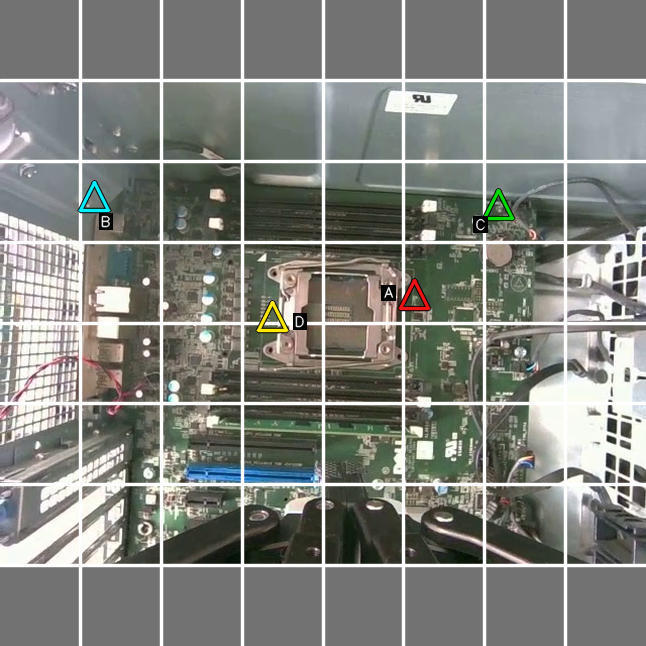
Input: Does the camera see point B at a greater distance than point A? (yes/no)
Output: No
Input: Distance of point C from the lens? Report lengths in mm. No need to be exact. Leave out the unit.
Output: 292
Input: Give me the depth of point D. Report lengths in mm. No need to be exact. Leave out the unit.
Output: 289
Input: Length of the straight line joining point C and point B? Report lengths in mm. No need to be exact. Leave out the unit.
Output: 270
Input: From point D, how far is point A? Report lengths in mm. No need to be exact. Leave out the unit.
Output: 105
